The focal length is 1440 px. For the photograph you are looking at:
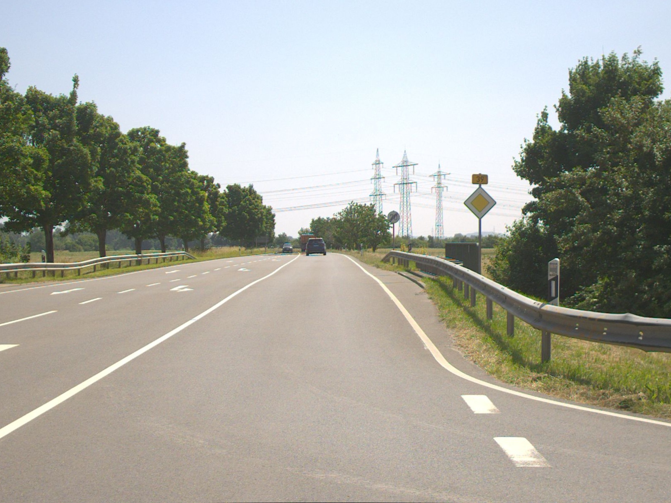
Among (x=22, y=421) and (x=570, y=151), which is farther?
(x=570, y=151)

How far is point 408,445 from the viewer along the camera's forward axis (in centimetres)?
1094

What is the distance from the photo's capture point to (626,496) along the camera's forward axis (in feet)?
28.5

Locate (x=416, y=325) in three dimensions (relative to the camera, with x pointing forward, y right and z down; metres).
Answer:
(24.57, 1.39, 1.25)

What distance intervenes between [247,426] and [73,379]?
4244 millimetres

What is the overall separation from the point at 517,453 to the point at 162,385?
5.68m

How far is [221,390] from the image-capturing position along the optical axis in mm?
14544

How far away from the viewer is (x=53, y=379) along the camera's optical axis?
15598mm

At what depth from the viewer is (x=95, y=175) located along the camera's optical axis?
67915 millimetres

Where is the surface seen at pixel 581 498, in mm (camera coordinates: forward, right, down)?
(8570, 1464, 1458)

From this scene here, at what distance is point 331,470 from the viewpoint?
9647 millimetres

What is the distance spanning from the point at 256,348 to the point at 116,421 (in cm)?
757

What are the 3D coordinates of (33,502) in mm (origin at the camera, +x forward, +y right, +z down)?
(8369, -1761, 1456)

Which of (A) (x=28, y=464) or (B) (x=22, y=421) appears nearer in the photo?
(A) (x=28, y=464)

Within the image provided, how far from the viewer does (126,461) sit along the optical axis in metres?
9.99

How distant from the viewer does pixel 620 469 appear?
9.86 meters

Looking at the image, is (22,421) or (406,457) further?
(22,421)

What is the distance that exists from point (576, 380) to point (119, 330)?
414 inches

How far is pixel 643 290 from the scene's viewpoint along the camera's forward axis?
36.1 metres

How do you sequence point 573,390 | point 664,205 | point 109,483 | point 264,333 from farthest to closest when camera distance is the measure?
point 664,205 > point 264,333 > point 573,390 > point 109,483

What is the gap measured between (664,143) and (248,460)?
2944cm

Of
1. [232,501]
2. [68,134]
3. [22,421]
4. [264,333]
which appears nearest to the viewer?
[232,501]

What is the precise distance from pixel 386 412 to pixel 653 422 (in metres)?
2.34
